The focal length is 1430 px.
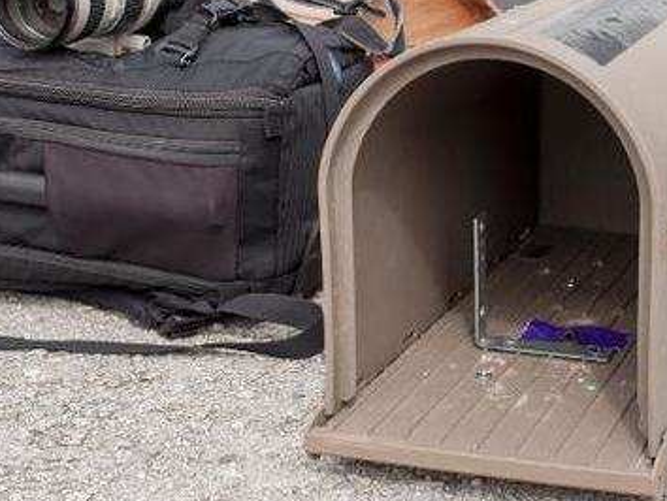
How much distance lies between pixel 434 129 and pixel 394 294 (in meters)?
0.32

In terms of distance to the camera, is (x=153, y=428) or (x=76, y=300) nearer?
(x=153, y=428)

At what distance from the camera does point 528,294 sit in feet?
9.68

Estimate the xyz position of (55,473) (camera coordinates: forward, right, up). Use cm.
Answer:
(246, -47, -37)

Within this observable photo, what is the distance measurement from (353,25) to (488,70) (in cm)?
54

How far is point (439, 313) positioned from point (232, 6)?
0.87m

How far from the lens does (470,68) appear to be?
271 centimetres

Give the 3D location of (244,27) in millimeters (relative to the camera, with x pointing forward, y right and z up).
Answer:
(3153, -197, 492)

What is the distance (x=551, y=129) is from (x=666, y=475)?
1.27 metres

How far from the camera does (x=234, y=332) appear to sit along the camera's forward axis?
3.04m

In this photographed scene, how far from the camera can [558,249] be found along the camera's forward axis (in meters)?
3.20

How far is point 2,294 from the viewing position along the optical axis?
3306 mm

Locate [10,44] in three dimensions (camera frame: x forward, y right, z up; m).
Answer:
(3.18, -0.71, 0.45)

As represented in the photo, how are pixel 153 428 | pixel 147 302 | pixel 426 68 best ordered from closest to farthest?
pixel 426 68 < pixel 153 428 < pixel 147 302

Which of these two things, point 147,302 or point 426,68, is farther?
point 147,302

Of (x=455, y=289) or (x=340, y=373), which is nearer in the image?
(x=340, y=373)

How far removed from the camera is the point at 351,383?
2441 mm

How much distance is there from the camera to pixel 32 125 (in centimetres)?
305

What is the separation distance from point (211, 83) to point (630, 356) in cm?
102

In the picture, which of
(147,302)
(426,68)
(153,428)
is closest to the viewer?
(426,68)

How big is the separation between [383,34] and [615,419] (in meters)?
1.41

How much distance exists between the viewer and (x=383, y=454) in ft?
7.57

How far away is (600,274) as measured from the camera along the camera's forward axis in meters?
3.05
